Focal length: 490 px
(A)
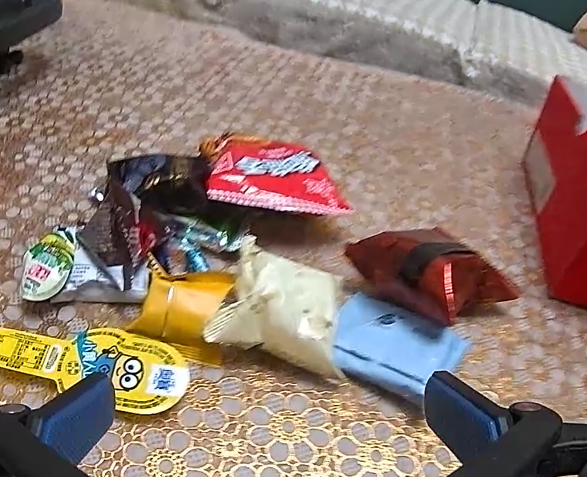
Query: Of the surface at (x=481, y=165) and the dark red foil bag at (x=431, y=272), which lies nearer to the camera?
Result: The dark red foil bag at (x=431, y=272)
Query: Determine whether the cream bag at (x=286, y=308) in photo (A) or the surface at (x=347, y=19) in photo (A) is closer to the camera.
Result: The cream bag at (x=286, y=308) in photo (A)
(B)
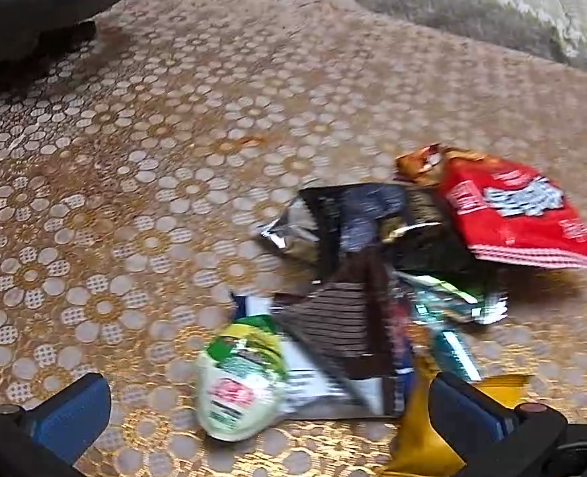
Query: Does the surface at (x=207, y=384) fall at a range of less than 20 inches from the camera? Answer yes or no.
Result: Yes
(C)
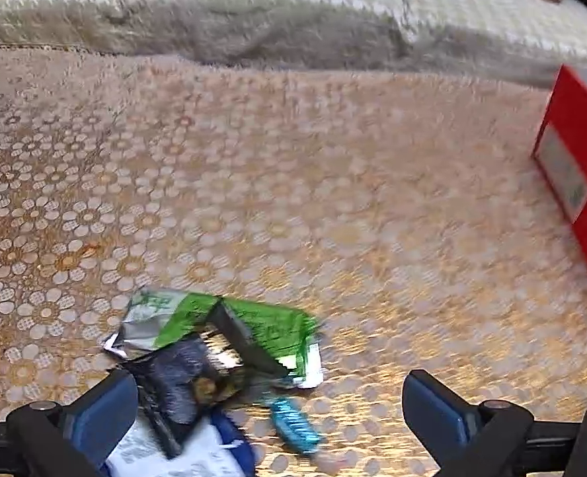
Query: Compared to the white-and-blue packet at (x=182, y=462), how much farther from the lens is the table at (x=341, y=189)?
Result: 7 inches
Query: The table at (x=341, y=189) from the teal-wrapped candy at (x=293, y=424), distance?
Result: 8 inches
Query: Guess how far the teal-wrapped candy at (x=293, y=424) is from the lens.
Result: 10 inches
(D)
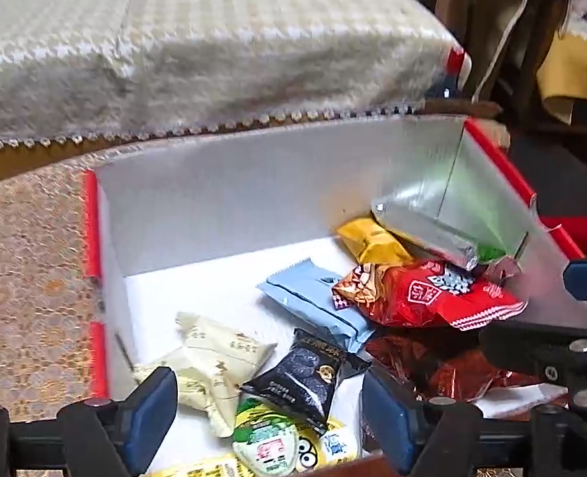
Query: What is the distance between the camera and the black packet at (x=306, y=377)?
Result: 11 inches
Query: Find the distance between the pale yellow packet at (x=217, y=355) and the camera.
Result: 11 inches
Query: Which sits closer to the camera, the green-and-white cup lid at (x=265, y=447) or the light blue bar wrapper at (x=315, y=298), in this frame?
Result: The green-and-white cup lid
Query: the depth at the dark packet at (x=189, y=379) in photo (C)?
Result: 9 inches
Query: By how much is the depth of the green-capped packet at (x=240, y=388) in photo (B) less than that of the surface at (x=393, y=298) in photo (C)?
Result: 6 inches
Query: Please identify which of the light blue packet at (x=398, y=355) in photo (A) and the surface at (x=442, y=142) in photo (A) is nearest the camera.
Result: The light blue packet at (x=398, y=355) in photo (A)
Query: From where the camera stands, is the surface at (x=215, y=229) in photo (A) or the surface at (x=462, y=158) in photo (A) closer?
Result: The surface at (x=215, y=229) in photo (A)
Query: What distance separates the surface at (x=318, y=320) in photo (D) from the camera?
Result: 13 inches
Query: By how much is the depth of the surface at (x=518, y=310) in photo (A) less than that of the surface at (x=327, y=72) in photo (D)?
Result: 23 inches
